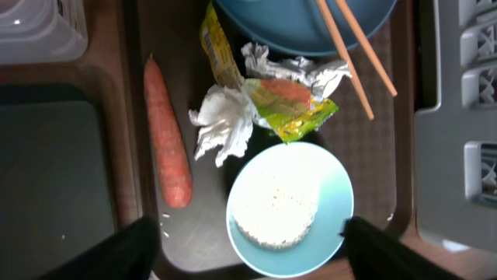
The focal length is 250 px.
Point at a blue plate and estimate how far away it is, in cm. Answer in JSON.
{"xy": [282, 23], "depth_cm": 25.4}
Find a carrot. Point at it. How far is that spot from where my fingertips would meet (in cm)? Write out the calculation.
Where the fingertips would meet: pixel (247, 229), depth: about 9.5 cm
Carrot: pixel (172, 160), depth: about 21.0 cm
Ahead = object depth - fingertip depth = 21.0 - 9.5 = 11.5 cm
Right of the fingertips: about -6.4 cm
Down from the fingertips: about -1.7 cm
Distance = sqrt(ahead^2 + right^2 + down^2) = sqrt(11.5^2 + (-6.4)^2 + (-1.7)^2) = 13.3 cm
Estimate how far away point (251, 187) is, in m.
0.249
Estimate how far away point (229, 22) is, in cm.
24.1
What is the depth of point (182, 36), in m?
0.232
